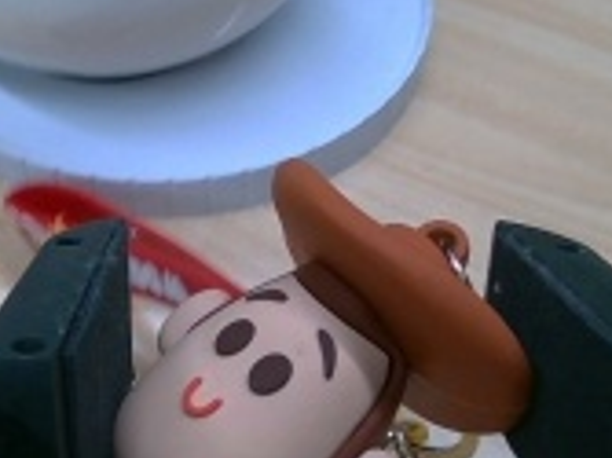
### What's the camera's distance to point (144, 210) in inches?
Approx. 8.4 in

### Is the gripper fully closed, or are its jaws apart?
Its jaws are apart.

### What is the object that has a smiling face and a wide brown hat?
It is a cartoon figure keychain with a metal ring attached.

### Which sits in front relative to the camera, point (412, 45) or the red strap at pixel (155, 254)?
The red strap at pixel (155, 254)

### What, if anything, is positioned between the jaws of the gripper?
A toy figure with a hat

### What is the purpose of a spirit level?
A spirit level is used to check whether a surface is perfectly horizontal or vertical.

